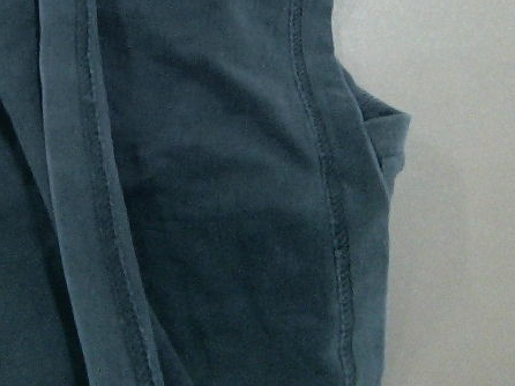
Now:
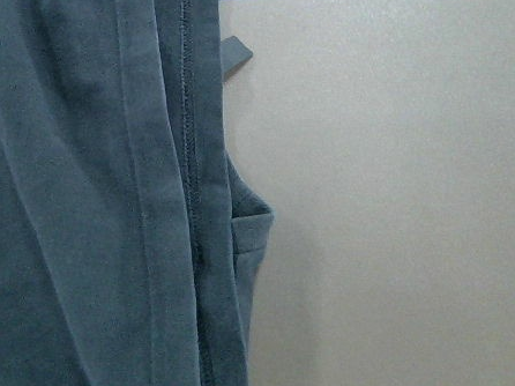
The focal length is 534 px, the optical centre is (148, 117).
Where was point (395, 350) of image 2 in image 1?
out of view
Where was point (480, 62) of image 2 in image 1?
out of view
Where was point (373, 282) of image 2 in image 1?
out of view
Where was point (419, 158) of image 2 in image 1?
out of view
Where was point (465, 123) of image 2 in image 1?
out of view
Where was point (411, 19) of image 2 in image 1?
out of view
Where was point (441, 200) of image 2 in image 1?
out of view
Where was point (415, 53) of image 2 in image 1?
out of view
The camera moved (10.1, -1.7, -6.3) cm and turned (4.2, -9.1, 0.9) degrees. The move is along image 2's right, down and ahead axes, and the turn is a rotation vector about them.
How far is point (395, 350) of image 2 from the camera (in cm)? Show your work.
Match in image 1: out of view, so can't triangulate
Estimated depth ~ 23.9 cm
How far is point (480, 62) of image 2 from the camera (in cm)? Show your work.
Match in image 1: out of view, so can't triangulate
Estimated depth ~ 26.9 cm
